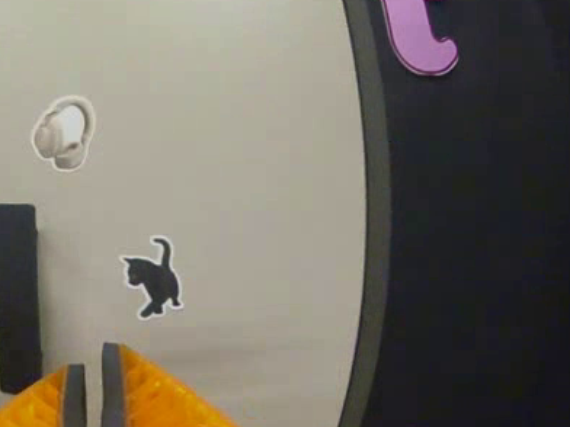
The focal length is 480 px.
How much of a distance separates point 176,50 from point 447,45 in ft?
2.491

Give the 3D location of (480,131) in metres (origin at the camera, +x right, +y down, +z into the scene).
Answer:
(0.391, -0.155, 0.838)

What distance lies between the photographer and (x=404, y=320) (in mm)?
825

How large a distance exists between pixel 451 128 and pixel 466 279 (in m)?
0.307

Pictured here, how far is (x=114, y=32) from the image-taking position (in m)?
0.187

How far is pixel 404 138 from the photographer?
0.802 meters

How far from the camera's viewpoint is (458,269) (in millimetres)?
845

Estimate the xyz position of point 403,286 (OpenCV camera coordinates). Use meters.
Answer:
(0.221, 0.146, 0.818)

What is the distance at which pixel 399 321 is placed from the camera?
32.33 inches

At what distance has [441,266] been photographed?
835 millimetres

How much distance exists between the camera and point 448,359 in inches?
33.93

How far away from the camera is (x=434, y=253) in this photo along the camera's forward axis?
83.0cm

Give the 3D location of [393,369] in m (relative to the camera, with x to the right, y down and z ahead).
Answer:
(0.228, 0.322, 0.828)

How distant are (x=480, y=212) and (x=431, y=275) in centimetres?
16.0

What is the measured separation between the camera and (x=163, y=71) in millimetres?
192
